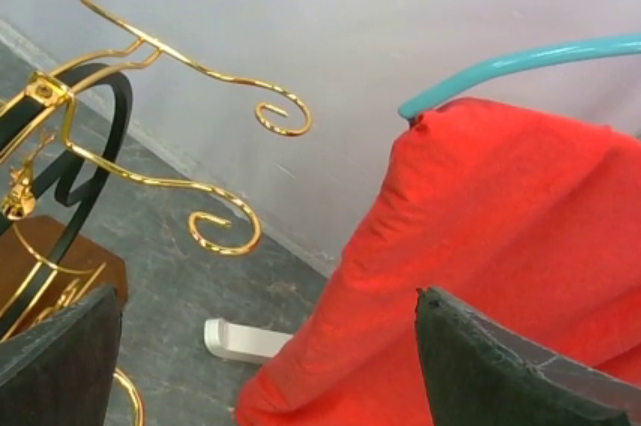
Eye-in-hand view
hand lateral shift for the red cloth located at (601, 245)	Right by 7.8 inches
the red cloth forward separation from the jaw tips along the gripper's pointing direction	5.2 inches
